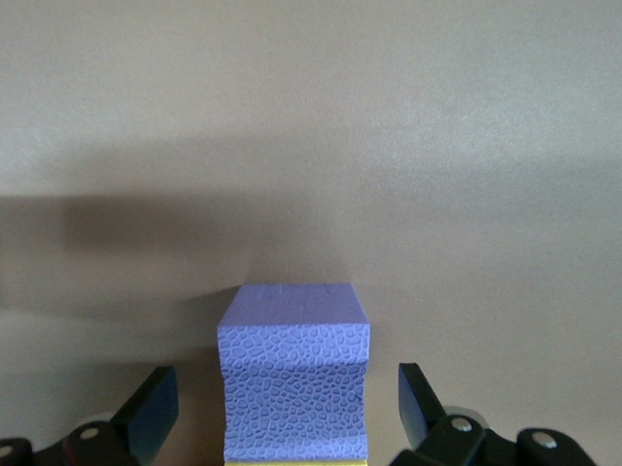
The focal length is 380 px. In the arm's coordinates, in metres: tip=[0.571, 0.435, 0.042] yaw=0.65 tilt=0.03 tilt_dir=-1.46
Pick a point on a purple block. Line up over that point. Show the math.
Purple block: pixel (293, 340)
Going straight down, the gripper lands at: (288, 371)
Offset right in the picture ≈ 0.004 m
Offset up in the picture ≈ 0.021 m
Picture right, in the arm's axes = (cos(yaw), sin(yaw)) = (cos(0.65), sin(0.65)) = (0.796, 0.605)
Picture up, in the arm's axes = (-sin(yaw), cos(yaw)) = (-0.605, 0.796)
Move = offset right × picture right + offset up × picture up = 0.004 × (0.796, 0.605) + 0.021 × (-0.605, 0.796) = (-0.010, 0.019) m
New position = tip + move = (0.571, 0.435) + (-0.010, 0.019) = (0.561, 0.454) m
Distance to move = √((-0.010)² + 0.019²) = 0.021 m
Lined up to begin with (within 0.02 m)? 0.021 ≥ 0.02, so no
